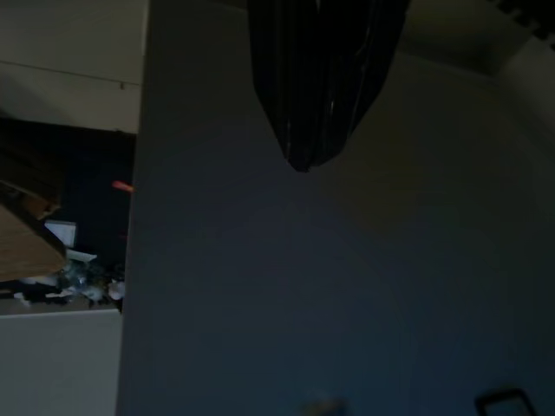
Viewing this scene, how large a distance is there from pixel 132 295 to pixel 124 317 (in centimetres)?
2.1

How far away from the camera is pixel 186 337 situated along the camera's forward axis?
31.7cm

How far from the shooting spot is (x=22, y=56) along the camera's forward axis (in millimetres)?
831

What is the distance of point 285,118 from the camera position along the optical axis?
8.2cm

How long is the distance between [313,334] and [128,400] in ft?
0.596

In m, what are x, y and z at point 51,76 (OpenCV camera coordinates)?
(-0.575, -0.340, 0.874)

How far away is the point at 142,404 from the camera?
0.275 metres

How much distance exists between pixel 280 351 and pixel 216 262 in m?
0.112

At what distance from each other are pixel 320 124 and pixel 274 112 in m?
0.012

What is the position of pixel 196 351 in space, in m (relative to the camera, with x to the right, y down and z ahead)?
(-0.074, 0.128, 0.313)

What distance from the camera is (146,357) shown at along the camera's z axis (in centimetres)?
29.6

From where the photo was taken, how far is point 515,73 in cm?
91.5

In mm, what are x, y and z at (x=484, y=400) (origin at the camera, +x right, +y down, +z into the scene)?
(234, 217, 390)

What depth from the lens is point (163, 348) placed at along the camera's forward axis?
30.5 centimetres

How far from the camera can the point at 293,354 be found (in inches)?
13.52

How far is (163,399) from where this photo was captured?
28.2cm

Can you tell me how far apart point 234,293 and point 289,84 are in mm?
310

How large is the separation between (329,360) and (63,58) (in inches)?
36.15
